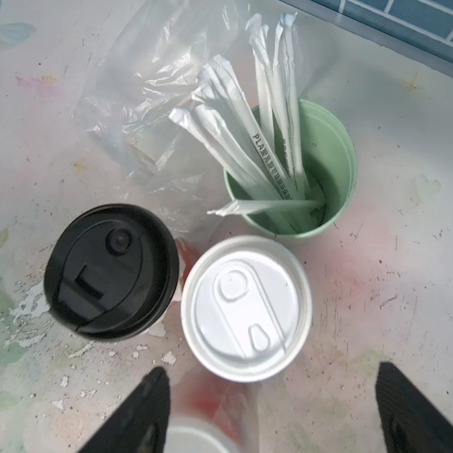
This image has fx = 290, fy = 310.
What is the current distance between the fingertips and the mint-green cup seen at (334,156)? 220 millimetres.
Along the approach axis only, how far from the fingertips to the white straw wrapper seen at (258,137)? 169 millimetres.
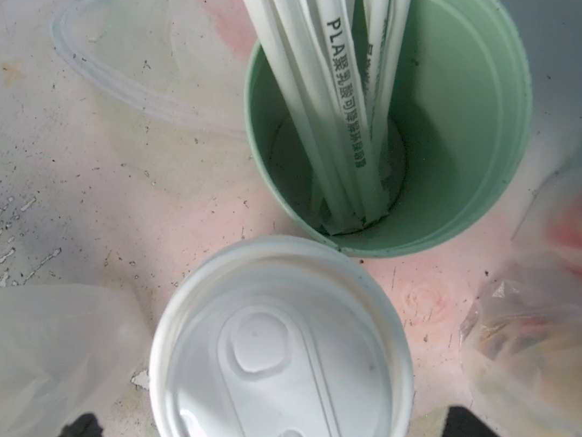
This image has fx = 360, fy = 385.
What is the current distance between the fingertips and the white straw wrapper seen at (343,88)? 128 millimetres.
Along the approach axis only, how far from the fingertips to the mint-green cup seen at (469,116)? 113 millimetres.
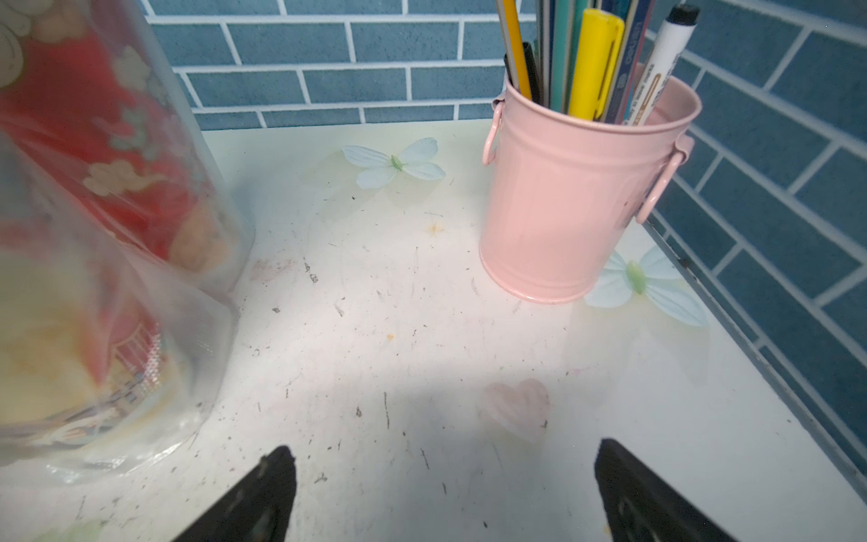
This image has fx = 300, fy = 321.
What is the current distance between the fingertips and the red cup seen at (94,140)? 193 millimetres.
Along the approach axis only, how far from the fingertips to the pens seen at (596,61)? 87 millimetres.
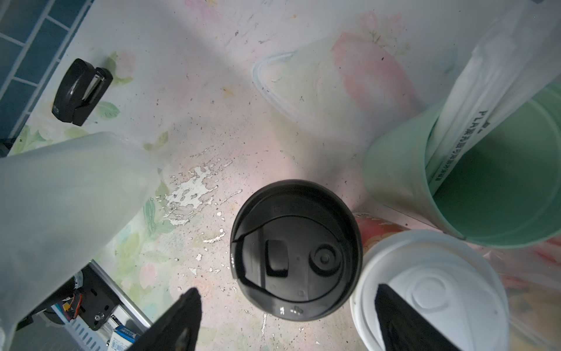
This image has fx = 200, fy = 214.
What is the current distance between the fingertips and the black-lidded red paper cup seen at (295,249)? 27 millimetres.
